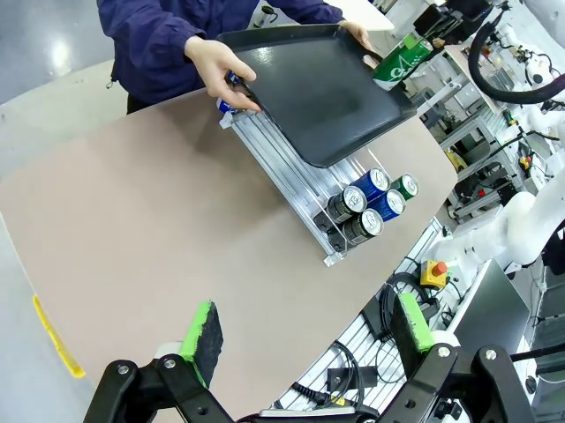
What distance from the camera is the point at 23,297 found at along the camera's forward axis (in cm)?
96.2

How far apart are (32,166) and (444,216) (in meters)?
2.723

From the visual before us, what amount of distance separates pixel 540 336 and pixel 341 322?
316.6 cm

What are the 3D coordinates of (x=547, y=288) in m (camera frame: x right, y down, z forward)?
(3.046, 0.838, 2.684)

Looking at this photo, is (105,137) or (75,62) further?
(75,62)

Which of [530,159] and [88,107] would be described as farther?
[530,159]

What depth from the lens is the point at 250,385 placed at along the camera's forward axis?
488mm

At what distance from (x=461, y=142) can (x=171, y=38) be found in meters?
2.907

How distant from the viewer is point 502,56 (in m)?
2.026

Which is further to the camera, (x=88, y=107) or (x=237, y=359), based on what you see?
(x=88, y=107)

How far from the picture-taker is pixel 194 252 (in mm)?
534

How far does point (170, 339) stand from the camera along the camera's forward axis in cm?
46.2

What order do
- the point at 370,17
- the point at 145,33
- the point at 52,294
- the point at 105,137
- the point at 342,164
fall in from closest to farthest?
the point at 52,294
the point at 145,33
the point at 105,137
the point at 342,164
the point at 370,17

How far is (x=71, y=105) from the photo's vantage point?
4.596ft

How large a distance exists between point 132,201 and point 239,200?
7.93 inches

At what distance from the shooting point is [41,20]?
1.460m

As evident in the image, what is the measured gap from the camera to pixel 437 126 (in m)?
2.787

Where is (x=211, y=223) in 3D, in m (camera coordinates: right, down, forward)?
(-0.127, 0.014, 0.567)

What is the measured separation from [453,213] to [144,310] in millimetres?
2671

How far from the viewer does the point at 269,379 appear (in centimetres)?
50.5

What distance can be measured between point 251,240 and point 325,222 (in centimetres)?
15.4

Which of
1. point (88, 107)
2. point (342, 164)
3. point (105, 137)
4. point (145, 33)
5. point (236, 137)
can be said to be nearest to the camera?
point (145, 33)

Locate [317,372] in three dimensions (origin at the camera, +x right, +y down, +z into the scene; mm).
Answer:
(84, 376, 700)
